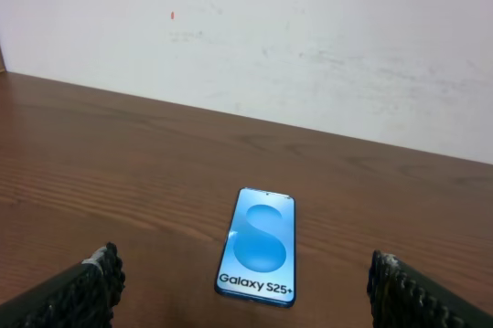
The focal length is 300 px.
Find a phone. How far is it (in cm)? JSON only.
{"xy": [255, 278], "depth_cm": 27.8}
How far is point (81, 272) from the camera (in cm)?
7.9
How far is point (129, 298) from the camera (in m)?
0.25
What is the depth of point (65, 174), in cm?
37.3
